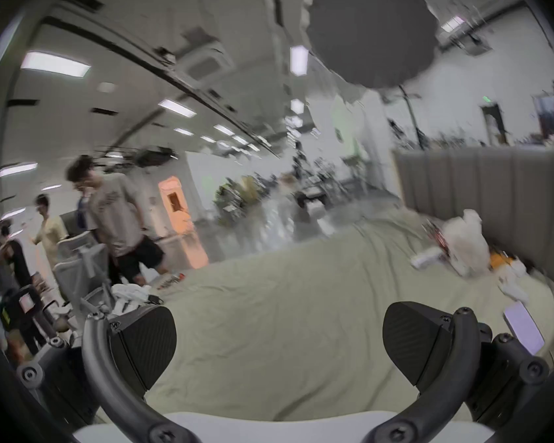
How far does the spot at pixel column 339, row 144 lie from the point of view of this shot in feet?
about 17.3 ft
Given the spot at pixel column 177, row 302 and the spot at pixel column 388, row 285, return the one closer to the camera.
the spot at pixel column 388, row 285
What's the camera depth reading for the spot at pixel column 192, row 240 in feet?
about 16.5 ft
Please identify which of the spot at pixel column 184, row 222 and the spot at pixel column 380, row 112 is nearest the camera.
the spot at pixel column 380, row 112
